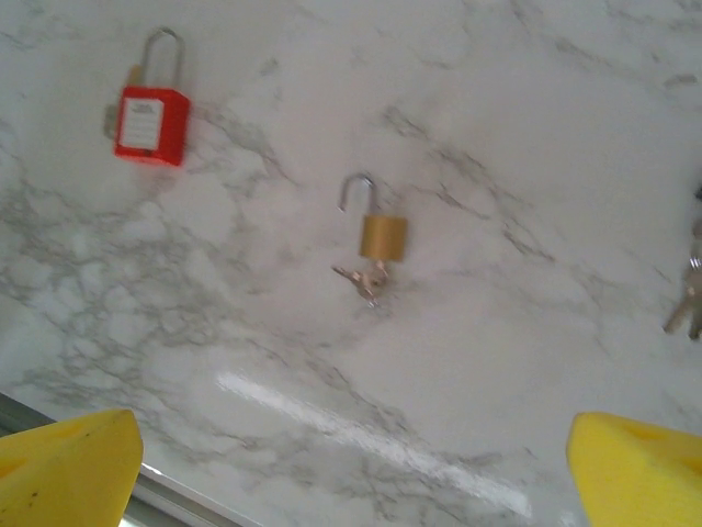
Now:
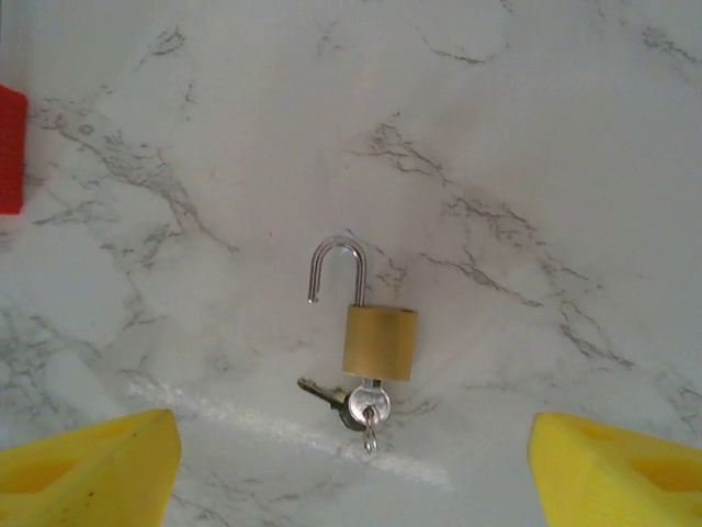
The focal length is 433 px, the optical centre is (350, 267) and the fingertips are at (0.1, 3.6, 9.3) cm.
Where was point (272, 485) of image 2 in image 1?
[313, 336]
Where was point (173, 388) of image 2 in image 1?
[258, 271]
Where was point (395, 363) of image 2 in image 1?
[390, 250]
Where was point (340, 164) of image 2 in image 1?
[364, 132]
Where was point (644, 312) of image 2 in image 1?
[561, 223]
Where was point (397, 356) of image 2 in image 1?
[392, 245]
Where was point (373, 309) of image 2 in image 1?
[378, 216]
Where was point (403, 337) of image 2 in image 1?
[396, 233]
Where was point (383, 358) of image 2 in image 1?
[383, 246]
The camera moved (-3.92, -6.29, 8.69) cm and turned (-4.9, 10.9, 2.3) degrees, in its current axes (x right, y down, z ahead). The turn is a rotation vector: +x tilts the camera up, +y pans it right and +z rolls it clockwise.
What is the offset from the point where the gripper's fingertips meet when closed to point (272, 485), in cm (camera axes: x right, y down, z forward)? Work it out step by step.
Match in image 1: (313, 336)
Lens distortion: small
Without the rotation = (313, 336) rotated by (4.9, -10.9, -2.3) degrees = (231, 303)
Disparity in y = 303 - 485 = -182 px
Pixels from centre = 303 - 267 = 36 px
Depth = (focal length * move down - pixels from centre * move ahead) / disparity = (433 * (-6.29) - 36 * 8.69) / (-182) = (-2723.57 - 312.84) / (-182) = -3036.41 / (-182) = 16.7 cm
Right of the camera = (x - centre x) * depth / focal length = (272 - 350) * 16.7 / 433 = -3.0 cm
Down from the camera = (y - centre y) * depth / focal length = (485 - 267) * 16.7 / 433 = 8.4 cm
Offset = (right, down, depth) - fingertips = (-3.0, 8.4, 16.7) - (0.1, 3.6, 9.3) = (-3.1, 4.8, 7.4) cm
If I closed now, would that point be between the fingertips? no
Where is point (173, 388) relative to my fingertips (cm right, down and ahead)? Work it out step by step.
Match in image 1: (258, 271)
Lens distortion: small
Without the rotation = (258, 271) rotated by (4.9, -10.9, -2.3) degrees = (166, 239)
Disparity in y = 239 - 388 = -149 px
Pixels from centre = 239 - 267 = -28 px
Depth = (focal length * move down - pixels from centre * move ahead) / disparity = (433 * (-6.29) - (-28) * 8.69) / (-149) = (-2723.57 - (-243.32)) / (-149) = -2480.25 / (-149) = 16.6 cm
Right of the camera = (x - centre x) * depth / focal length = (173 - 350) * 16.6 / 433 = -6.8 cm
Down from the camera = (y - centre y) * depth / focal length = (388 - 267) * 16.6 / 433 = 4.6 cm
Offset = (right, down, depth) - fingertips = (-6.8, 4.6, 16.6) - (0.1, 3.6, 9.3) = (-6.9, 1.0, 7.3) cm
If I closed now, would that point be between the fingertips? no
